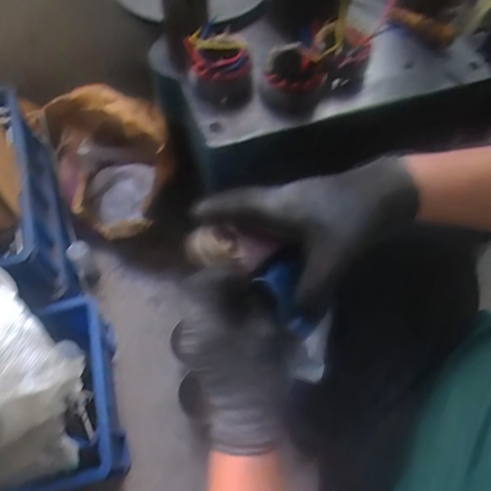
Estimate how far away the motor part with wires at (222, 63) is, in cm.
52.7
